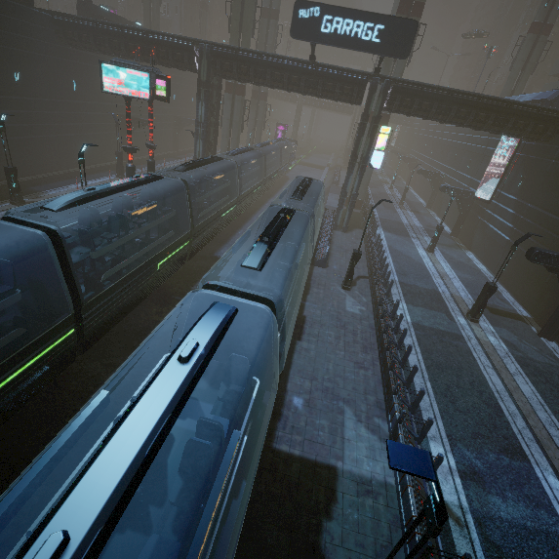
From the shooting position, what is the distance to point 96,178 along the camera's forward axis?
95.2 ft

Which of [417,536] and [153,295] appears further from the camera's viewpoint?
[153,295]

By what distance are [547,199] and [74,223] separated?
28.4m

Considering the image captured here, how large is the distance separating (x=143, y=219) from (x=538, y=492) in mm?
17172

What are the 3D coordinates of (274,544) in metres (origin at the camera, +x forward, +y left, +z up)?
(7.51, 0.11, -6.22)

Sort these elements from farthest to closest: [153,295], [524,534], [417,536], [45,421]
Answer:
1. [153,295]
2. [45,421]
3. [524,534]
4. [417,536]

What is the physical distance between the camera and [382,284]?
64.9ft

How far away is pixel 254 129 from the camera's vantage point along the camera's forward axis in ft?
145

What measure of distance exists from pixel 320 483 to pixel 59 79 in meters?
35.2

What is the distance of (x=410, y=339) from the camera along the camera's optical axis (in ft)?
51.2

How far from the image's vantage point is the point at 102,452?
11.7 feet

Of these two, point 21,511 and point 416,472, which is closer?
point 416,472

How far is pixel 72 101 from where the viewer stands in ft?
92.5

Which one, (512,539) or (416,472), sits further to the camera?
(512,539)

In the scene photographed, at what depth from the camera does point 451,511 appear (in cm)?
886

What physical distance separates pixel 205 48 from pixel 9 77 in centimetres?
1452

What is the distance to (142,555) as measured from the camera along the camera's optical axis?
412cm

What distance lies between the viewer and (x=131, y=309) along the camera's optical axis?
544 inches

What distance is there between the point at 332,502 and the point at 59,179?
30.9 metres

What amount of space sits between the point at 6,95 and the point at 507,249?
3992 centimetres

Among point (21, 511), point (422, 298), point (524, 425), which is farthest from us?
point (422, 298)

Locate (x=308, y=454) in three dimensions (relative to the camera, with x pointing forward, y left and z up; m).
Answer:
(9.57, -0.89, -5.25)

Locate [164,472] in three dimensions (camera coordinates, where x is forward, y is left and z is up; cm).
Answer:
(546, 197, -329)
